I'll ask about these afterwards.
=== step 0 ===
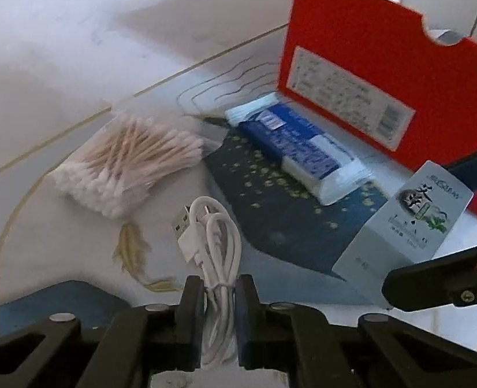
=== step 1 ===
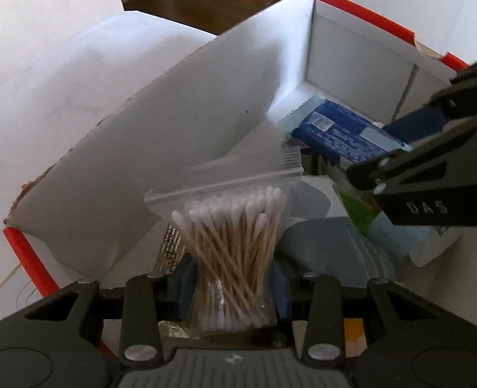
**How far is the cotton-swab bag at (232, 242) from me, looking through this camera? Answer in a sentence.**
The cotton-swab bag at (232, 242) is at a depth of 13.1 cm.

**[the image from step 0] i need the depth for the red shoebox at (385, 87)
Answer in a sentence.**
The camera is separated from the red shoebox at (385, 87) by 28.1 cm.

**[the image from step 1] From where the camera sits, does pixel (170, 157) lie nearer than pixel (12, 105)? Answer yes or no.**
Yes

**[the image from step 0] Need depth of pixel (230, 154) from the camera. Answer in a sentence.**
From where the picture was taken, pixel (230, 154) is about 28.9 cm away.

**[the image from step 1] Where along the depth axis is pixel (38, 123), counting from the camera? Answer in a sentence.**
The photo places pixel (38, 123) at a depth of 31.0 cm.

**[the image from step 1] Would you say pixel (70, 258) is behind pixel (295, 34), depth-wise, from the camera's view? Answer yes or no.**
No

